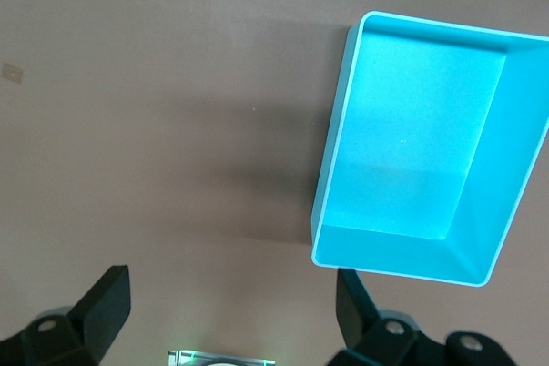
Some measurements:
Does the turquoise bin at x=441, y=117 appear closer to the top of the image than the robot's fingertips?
yes

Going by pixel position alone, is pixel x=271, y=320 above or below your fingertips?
below

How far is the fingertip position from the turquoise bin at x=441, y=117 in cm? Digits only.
44.7

